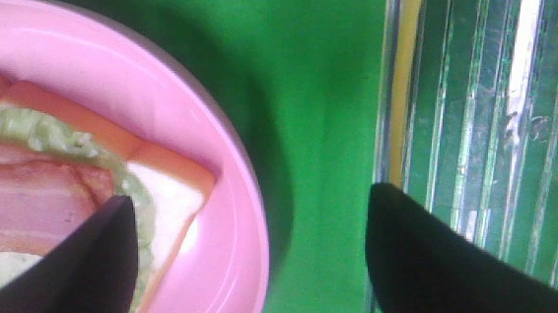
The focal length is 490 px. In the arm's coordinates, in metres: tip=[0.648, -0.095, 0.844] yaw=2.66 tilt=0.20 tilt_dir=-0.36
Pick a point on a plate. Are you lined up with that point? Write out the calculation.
Plate: pixel (88, 58)
Where the gripper would land: (284, 76)
Offset right in the image ≈ -0.088 m
Offset up in the image ≈ 0.005 m
Image right, in the arm's axes = (cos(yaw), sin(yaw)) = (cos(2.66), sin(2.66)) = (-0.886, 0.463)
Image up, in the arm's axes = (-sin(yaw), cos(yaw)) = (-0.463, -0.886)
Move = offset right × image right + offset up × image up = -0.088 × (-0.886, 0.463) + 0.005 × (-0.463, -0.886) = (0.076, -0.045) m
Goal = tip + move = (0.648, -0.095) + (0.076, -0.045) = (0.724, -0.140) m
Distance to move = √(0.076² + (-0.045)²) = 0.088 m
Lined up (within 0.02 m)? 0.088 ≥ 0.02, so no
